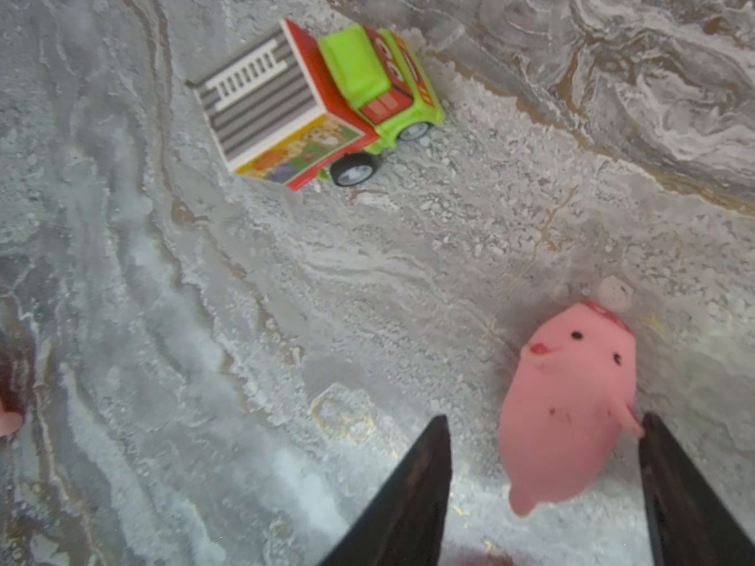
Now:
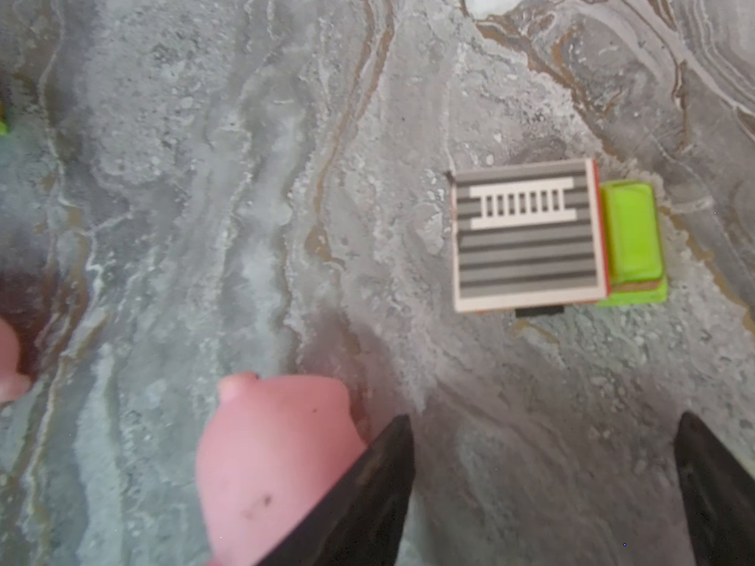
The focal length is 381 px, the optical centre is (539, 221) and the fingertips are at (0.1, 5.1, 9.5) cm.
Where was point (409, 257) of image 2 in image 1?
[253, 188]
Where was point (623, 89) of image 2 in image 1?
out of view
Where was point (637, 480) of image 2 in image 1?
[479, 260]
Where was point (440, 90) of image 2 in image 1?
[222, 48]
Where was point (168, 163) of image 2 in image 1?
[42, 212]
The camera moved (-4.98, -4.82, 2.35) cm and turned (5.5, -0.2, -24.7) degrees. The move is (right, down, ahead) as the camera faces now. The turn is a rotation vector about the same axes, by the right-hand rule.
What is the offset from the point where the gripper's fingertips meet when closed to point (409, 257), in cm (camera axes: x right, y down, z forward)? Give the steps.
In image 1: (253, 188)
Lens distortion: small
Corrected for the turn = (253, 188) rotated by (-5.5, 0.2, 24.7) degrees = (292, 110)
Disparity in y = 110 - 257 = -147 px
Pixels from centre = 110 - 221 = -111 px
Depth = (focal length × move down - pixels from centre × move ahead) / disparity = (381 × (-4.82) - (-111) × 2.35) / (-147) = (-1836.42 - (-260.85)) / (-147) = -1575.57 / (-147) = 10.7 cm
Right of the camera = (x - centre x) × depth / focal length = (409 - 539) × 10.7 / 381 = -3.7 cm
Down from the camera = (y - centre y) × depth / focal length = (257 - 221) × 10.7 / 381 = 1.0 cm
From the fingertips = (right, down, depth) - fingertips = (-3.7, 1.0, 10.7) - (0.1, 5.1, 9.5) = (-3.8, -4.1, 1.2) cm
Would closing now pinch that exact spot? no
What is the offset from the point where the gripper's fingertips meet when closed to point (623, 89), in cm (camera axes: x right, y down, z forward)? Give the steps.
In image 1: out of view, so can't triangulate
Depth ≈ 11.7 cm
Right of the camera ≈ 2.6 cm
Down from the camera ≈ -3.8 cm
From the fingertips = (right, down, depth) - fingertips = (2.6, -3.8, 11.7) - (0.1, 5.1, 9.5) = (2.5, -8.9, 2.2) cm
Would closing now pinch that exact spot? no
